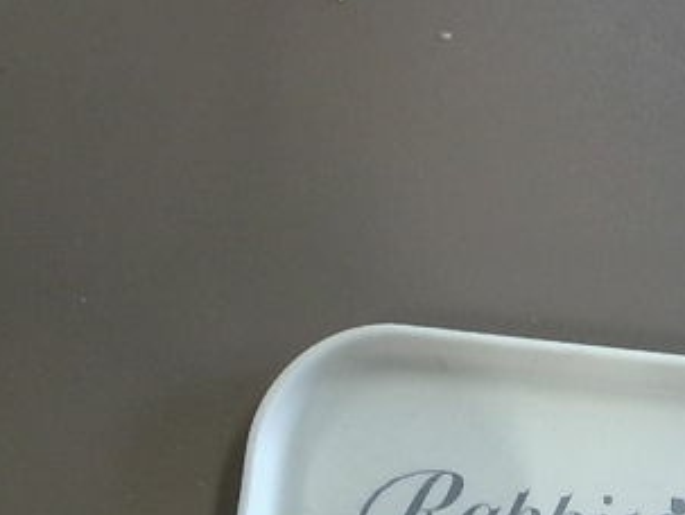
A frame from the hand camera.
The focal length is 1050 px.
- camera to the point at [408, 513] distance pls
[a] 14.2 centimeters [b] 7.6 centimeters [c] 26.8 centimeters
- c
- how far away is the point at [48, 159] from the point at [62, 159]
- 0.3 centimeters
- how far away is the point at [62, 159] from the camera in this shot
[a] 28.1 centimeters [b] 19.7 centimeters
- a
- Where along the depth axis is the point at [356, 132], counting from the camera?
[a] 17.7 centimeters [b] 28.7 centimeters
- b
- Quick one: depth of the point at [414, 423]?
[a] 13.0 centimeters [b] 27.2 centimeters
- b
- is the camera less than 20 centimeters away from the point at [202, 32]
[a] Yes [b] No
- b
